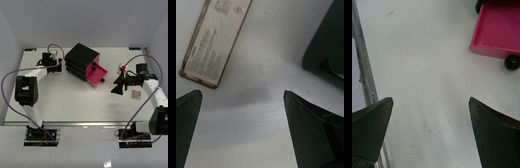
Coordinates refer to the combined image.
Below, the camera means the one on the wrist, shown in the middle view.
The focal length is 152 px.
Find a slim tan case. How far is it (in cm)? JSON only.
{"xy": [216, 35], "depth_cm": 18.8}
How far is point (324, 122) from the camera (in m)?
0.072
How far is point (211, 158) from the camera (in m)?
0.209
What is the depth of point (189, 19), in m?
0.194
